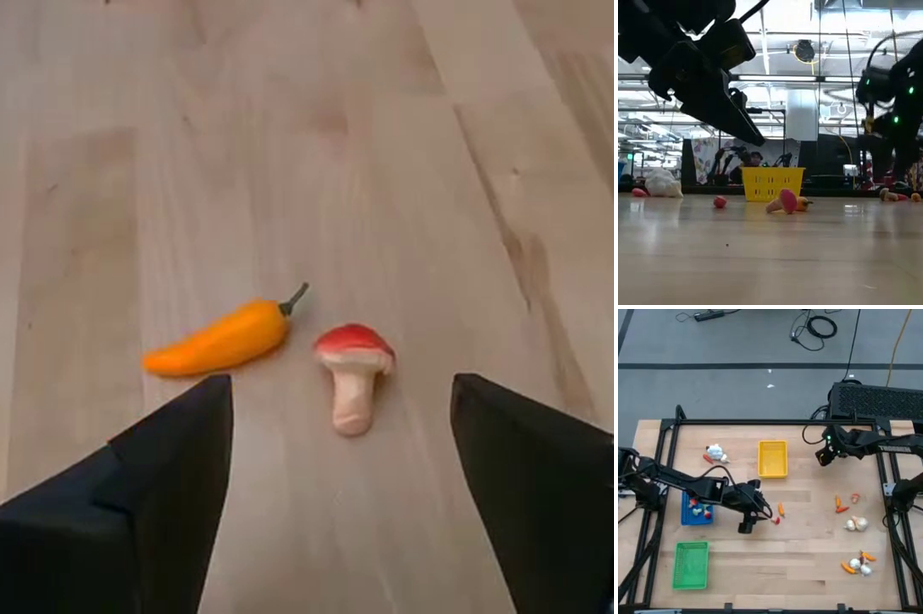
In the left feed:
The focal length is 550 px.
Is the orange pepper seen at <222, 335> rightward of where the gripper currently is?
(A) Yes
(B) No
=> (B)
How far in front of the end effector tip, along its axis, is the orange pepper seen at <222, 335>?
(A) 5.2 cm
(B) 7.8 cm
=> (B)
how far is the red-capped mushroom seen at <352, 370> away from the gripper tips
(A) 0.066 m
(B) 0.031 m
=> (A)
